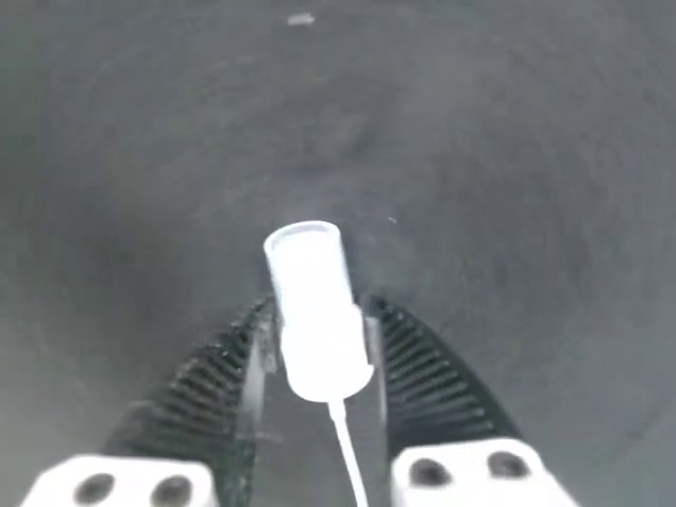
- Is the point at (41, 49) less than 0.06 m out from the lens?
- No
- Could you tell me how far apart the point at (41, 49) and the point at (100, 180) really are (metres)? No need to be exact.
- The distance of the point at (41, 49) from the point at (100, 180) is about 0.03 m.
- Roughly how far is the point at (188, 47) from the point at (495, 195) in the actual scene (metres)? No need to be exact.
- Measured point to point, the point at (188, 47) and the point at (495, 195) are 0.08 m apart.
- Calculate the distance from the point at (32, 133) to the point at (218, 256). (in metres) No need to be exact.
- A straight line from the point at (32, 133) to the point at (218, 256) would be 0.05 m long.
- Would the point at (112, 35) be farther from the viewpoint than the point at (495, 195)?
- No
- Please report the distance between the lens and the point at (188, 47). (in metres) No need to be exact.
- Measured from the camera, the point at (188, 47) is 0.10 m away.
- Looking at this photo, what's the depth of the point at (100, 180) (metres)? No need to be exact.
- The point at (100, 180) appears at a camera distance of 0.11 m.
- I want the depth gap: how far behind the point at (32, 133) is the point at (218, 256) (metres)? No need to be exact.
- The distance from the camera to the point at (218, 256) minus the distance to the point at (32, 133) comes out to 0.02 m.
